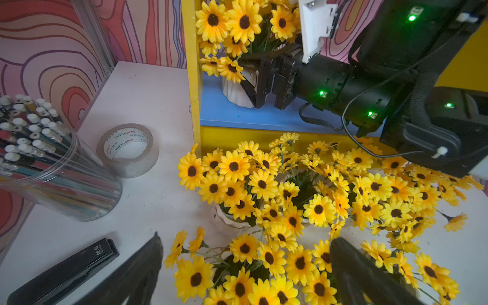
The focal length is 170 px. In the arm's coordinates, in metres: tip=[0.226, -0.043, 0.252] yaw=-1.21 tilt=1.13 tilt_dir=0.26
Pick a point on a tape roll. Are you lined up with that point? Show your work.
Tape roll: pixel (126, 134)
Spot straight below the gripper: (220, 269)
Error right in the image ≈ -0.215 m
Error up in the image ≈ 0.229 m
Image right, in the arm's axes = (cos(yaw), sin(yaw)) = (cos(-1.21), sin(-1.21)) = (0.353, -0.936)
Image up, in the arm's axes = (-sin(yaw), cos(yaw)) = (0.936, 0.353)
Move = error right × image right + error up × image up = -0.215 × (0.353, -0.936) + 0.229 × (0.936, 0.353) = (0.138, 0.282) m
Target = tip + move = (0.226, -0.043) + (0.138, 0.282) = (0.364, 0.239) m
Length of the move = √(0.138² + 0.282²) = 0.314 m
Lined up (within 0.02 m)? 0.314 ≥ 0.02, so no
